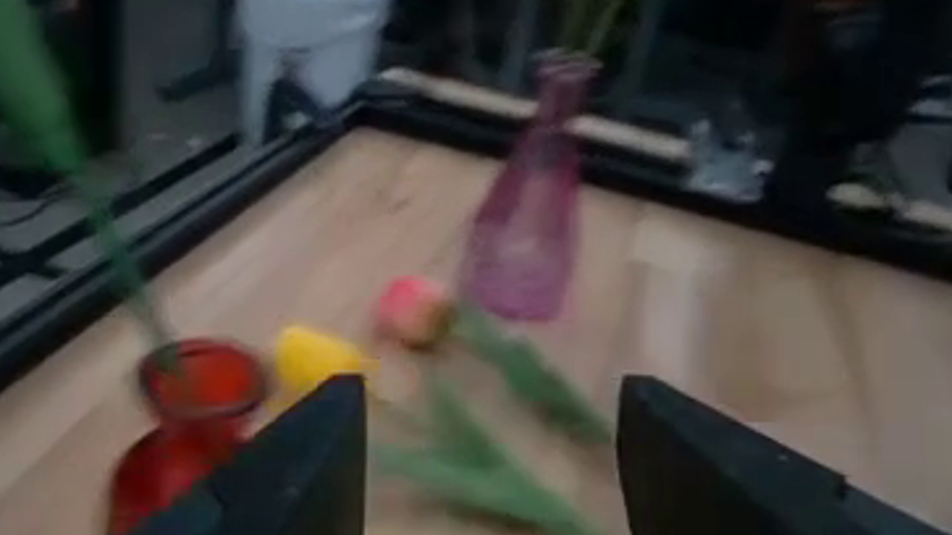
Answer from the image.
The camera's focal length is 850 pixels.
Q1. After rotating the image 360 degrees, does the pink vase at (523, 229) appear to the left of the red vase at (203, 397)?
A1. no

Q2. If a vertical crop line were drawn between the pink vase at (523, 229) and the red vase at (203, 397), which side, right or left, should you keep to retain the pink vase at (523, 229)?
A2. right

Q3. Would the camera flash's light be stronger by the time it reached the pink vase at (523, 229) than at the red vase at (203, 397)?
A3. no

